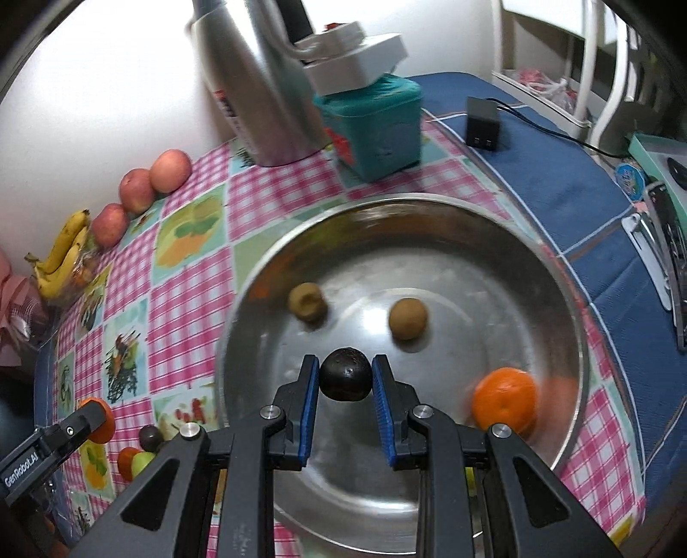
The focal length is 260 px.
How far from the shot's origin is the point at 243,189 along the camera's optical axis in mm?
269

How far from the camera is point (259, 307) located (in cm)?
17.4

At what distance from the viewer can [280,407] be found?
0.079m

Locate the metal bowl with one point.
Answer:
(571, 326)

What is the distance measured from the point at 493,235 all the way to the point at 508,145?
165 mm

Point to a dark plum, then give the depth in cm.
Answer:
(346,380), 11.5 cm

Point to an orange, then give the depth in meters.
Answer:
(505, 400), 0.106 meters

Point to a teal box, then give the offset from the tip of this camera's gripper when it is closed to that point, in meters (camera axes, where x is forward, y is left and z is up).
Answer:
[378,125], offset (0.042, -0.027, 0.167)

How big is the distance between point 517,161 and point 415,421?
0.271m

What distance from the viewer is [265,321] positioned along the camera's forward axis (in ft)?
0.578

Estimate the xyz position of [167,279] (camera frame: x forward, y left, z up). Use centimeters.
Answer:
(24.2, 19.0, 1.7)

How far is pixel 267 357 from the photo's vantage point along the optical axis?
17.3cm

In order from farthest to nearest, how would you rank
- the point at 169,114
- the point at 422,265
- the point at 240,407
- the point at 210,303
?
the point at 169,114
the point at 210,303
the point at 422,265
the point at 240,407

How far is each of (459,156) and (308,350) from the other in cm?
23.1

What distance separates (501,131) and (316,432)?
357 millimetres

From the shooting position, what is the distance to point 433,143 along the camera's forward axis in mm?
237

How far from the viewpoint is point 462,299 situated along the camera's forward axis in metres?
0.164

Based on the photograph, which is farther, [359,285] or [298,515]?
[359,285]

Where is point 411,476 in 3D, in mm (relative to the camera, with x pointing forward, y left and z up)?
(126, -41, -108)

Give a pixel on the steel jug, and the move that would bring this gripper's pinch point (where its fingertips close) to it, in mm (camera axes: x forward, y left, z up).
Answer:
(258,90), offset (63, 84, 238)

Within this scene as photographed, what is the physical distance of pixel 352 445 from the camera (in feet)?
0.470

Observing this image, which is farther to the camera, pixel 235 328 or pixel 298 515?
pixel 235 328
